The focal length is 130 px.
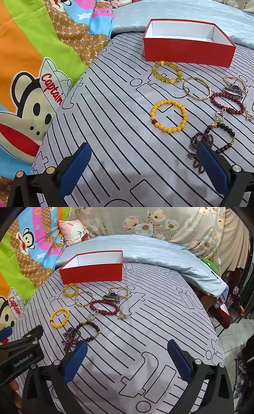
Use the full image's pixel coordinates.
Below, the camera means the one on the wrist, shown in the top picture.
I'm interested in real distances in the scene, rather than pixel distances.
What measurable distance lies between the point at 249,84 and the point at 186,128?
0.710 feet

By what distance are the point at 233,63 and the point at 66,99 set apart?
44.8 centimetres

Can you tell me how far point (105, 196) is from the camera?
0.479 feet

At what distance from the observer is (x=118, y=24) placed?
0.452 meters

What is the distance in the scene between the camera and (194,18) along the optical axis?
424 millimetres

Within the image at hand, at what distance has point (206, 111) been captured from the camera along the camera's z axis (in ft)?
0.637

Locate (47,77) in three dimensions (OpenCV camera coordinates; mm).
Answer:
(-176, -56, 244)

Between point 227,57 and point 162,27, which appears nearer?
point 227,57

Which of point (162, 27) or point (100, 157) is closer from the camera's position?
point (100, 157)

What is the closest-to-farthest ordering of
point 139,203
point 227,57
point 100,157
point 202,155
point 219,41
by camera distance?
point 202,155 → point 139,203 → point 100,157 → point 227,57 → point 219,41

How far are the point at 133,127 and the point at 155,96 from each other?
0.075 meters

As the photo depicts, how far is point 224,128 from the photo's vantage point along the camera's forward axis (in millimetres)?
165

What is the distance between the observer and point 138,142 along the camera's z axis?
7.46 inches

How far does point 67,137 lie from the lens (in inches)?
8.53

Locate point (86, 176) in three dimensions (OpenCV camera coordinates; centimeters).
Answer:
(-6.6, 11.1, 16.8)

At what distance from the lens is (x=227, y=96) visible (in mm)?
195
